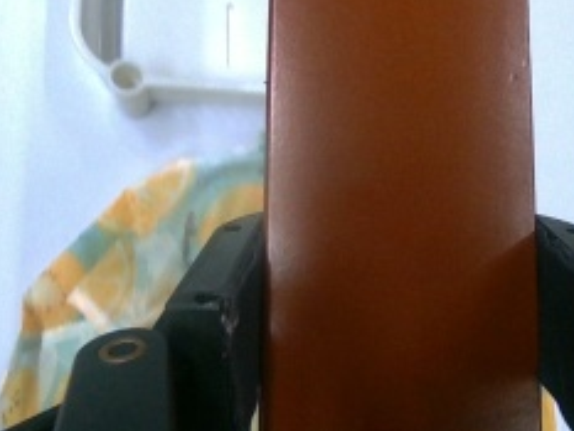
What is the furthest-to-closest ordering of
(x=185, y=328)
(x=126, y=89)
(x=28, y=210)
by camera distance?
(x=28, y=210)
(x=126, y=89)
(x=185, y=328)

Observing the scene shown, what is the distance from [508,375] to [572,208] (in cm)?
29.1

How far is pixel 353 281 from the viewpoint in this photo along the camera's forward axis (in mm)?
83

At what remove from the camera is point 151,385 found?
62mm

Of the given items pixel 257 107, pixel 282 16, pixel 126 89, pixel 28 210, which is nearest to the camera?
pixel 282 16

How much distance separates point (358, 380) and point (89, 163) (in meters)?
0.226

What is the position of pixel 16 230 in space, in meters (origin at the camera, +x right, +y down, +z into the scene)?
(-0.126, 0.007, 0.265)

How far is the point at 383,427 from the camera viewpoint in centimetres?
8.0

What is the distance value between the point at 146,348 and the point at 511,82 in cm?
7.0

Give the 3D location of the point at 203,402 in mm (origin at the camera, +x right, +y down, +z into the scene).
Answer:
(-11, 25, 72)

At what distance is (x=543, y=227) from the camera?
3.41 inches

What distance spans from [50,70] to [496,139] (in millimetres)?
250

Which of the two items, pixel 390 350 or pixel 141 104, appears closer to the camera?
pixel 390 350

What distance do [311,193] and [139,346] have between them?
34 mm

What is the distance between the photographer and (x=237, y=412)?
0.074 m

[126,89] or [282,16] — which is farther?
[126,89]

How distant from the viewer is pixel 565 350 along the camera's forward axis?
0.250 feet

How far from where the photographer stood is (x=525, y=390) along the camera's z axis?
0.080m

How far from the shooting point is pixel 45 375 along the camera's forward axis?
9.83 inches

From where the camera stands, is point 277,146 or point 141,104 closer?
point 277,146

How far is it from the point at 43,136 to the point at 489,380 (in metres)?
0.251

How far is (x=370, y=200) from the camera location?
8.5 cm

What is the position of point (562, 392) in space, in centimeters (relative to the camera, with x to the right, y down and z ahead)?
(4.2, 2.7, 7.7)
